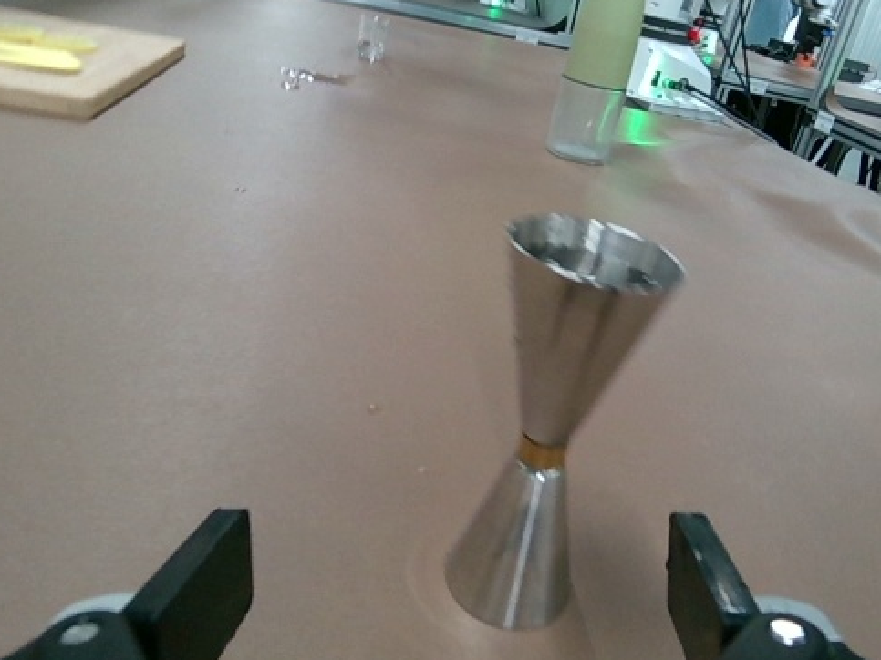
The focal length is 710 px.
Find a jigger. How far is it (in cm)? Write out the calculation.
Pixel: (613, 268)
Opposite edges: (525, 628), (601, 223)
Size in the image = √((601 − 525)² + (628 − 223)²) = 412 px
Physical size ≈ 12.4 cm
Depth = focal length × physical size ÷ size in the image = 710 × 12.4 ÷ 412 = 21.4 cm
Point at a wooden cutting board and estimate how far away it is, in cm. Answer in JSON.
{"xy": [130, 57], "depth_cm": 70.6}
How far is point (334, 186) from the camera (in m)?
0.532
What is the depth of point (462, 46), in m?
1.512
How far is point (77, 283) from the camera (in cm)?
33.3
